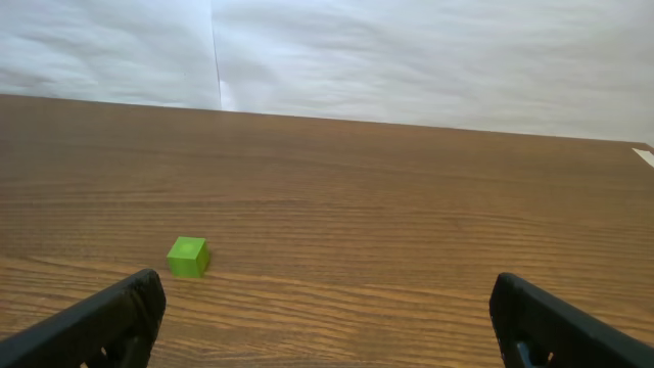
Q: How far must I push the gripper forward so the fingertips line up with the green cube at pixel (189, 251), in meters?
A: around 0.166 meters
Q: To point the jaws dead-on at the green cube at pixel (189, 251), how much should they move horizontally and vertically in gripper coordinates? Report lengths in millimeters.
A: left: 128 millimeters, then down: 123 millimeters
